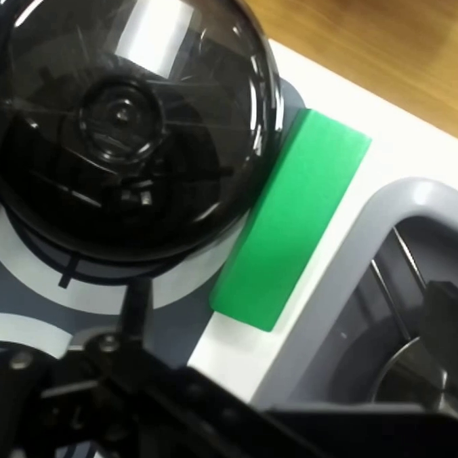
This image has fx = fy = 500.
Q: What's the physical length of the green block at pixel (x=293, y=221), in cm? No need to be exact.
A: That's around 9 cm.
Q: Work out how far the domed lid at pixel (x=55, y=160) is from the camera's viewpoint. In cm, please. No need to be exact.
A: Its depth is about 19 cm.
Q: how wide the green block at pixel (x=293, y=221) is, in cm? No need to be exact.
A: Approximately 3 cm.
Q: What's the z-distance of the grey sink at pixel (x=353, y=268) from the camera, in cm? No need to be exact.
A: It's roughly 22 cm from the lens.
